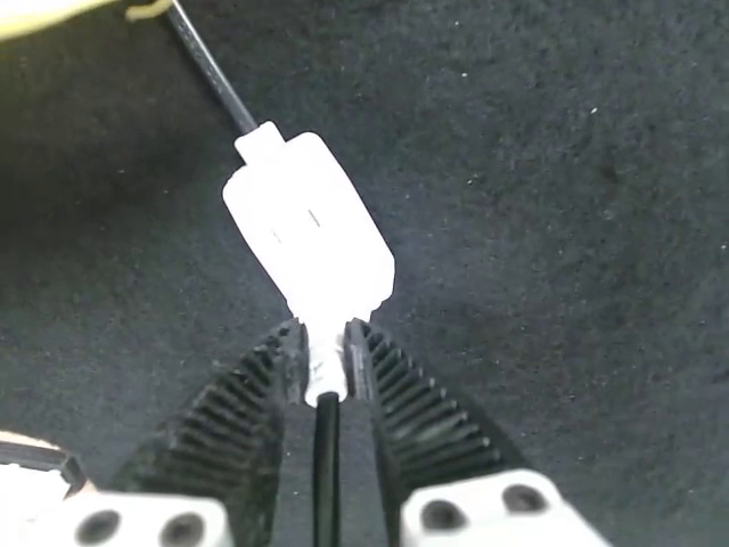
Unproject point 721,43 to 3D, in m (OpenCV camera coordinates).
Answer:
(0.095, -0.058, 0.135)

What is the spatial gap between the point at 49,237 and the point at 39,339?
0.127 ft

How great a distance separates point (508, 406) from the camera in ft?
0.618

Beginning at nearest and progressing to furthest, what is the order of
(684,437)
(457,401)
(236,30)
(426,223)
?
(457,401) < (236,30) < (426,223) < (684,437)

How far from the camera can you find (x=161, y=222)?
0.155 metres

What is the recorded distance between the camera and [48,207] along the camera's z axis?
15.3 cm

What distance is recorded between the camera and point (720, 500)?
213 mm

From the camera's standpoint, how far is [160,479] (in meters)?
0.080

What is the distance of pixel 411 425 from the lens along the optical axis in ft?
0.304

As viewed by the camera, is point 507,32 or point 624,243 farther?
point 624,243

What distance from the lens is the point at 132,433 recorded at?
0.191 m

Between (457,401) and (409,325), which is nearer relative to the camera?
(457,401)

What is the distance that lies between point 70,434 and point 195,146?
0.400ft

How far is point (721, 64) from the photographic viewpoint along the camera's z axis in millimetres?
137

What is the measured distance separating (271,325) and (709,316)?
14.6 cm

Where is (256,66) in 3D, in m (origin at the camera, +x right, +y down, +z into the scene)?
(-0.027, -0.052, 0.136)

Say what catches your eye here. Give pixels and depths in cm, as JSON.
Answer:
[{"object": "plug", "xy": [324, 364], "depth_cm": 12.3}, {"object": "white socket", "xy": [308, 227], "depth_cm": 13.7}]

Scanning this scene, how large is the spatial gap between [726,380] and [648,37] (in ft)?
0.411
